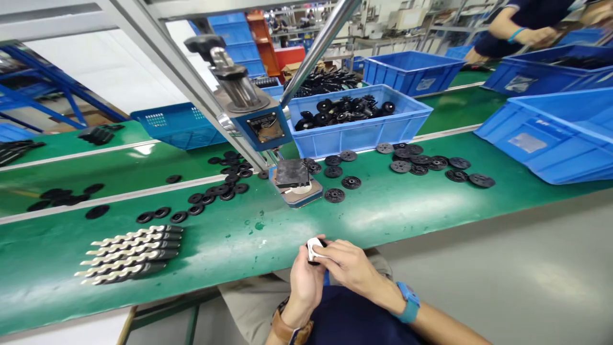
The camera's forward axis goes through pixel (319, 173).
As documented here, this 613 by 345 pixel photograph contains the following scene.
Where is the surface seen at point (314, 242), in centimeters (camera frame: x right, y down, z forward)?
(-1.0, 20.0, 33.4)

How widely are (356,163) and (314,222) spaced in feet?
1.000

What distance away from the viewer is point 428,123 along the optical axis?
1.929 metres

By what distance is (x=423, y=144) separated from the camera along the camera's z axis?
0.589 m

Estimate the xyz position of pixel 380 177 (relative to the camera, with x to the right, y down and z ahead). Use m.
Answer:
(0.207, 0.020, 0.513)

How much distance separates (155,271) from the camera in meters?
0.386

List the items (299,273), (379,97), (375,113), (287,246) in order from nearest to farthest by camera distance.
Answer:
(299,273)
(287,246)
(375,113)
(379,97)

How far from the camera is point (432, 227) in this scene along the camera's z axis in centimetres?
39.4

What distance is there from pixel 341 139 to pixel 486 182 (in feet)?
1.551

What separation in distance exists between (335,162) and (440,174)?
1.142 feet

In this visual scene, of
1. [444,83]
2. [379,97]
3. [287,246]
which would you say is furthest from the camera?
[444,83]

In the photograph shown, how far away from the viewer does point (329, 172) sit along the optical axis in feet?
1.739

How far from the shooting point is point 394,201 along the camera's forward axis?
457 millimetres

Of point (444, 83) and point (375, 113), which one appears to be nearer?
point (375, 113)

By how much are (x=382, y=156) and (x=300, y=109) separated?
0.457 m

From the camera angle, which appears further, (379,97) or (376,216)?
(379,97)

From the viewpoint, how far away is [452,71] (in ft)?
2.542

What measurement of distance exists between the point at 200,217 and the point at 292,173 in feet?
1.244

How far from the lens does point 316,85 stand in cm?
77.1

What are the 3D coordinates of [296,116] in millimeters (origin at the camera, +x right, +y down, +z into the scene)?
(-105, -350, 706)

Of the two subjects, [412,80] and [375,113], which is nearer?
[375,113]

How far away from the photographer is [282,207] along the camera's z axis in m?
0.471

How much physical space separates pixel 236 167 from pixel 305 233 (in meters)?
0.418
